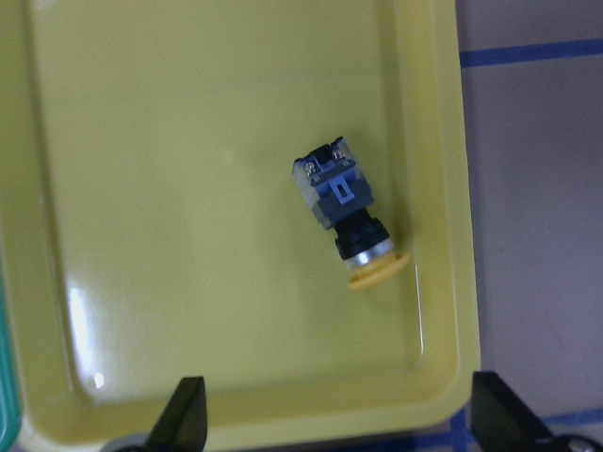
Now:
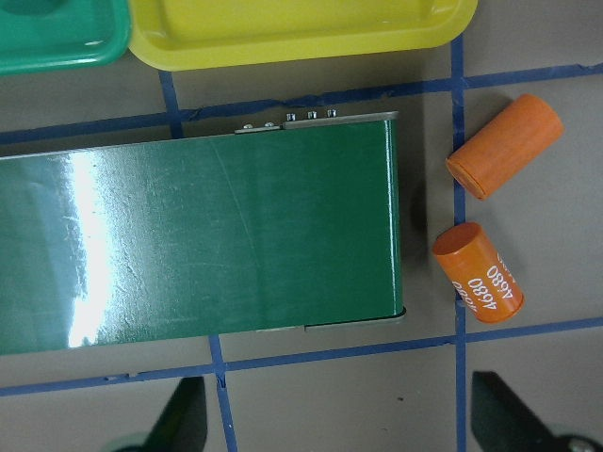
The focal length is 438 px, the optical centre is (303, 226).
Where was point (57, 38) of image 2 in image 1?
out of view
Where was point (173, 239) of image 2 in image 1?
out of view
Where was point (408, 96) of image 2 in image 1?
out of view
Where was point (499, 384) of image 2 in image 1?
on the gripper
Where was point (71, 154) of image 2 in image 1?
out of view
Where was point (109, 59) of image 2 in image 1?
out of view
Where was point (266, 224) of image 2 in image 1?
out of view
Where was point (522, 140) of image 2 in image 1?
out of view
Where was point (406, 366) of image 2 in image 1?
out of view
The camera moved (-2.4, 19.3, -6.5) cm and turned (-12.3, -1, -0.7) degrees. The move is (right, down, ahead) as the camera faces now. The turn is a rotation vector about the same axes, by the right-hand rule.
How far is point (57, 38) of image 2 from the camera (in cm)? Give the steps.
Match in image 1: out of view, so can't triangulate
Estimated depth ≈ 33.8 cm
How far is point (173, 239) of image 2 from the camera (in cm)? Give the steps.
Match in image 1: out of view, so can't triangulate
Estimated depth ≈ 32.0 cm
